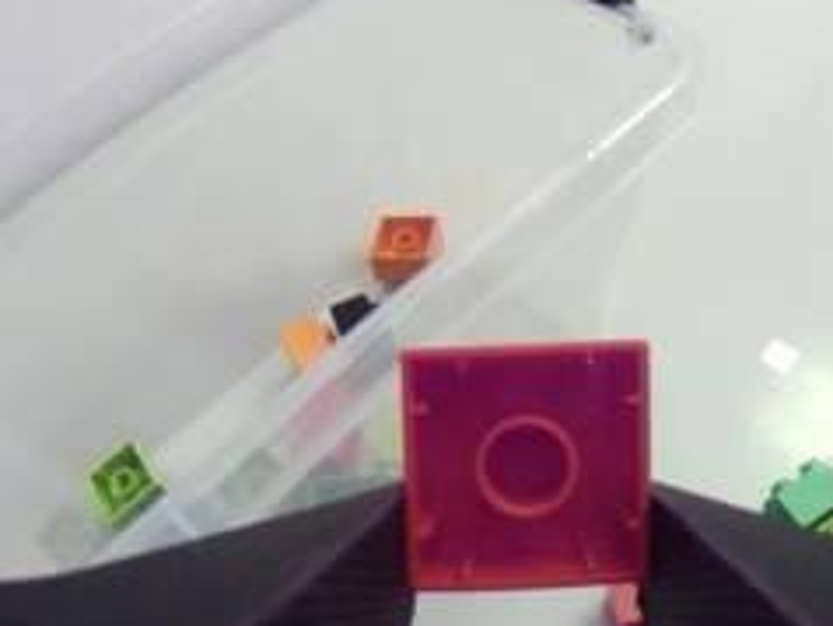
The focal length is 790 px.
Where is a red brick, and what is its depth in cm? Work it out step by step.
Location: (530, 463)
Endpoints: (524, 345), (529, 590)
Apparent size = sqrt((529 - 524)**2 + (590 - 345)**2) = 245 px
Real size ~ 3.2 cm
Distance = focal length * real size / apparent size = 790 * 3.2 / 245 = 10.3 cm
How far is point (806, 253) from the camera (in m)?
0.418
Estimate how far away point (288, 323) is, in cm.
39.7
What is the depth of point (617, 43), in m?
0.268
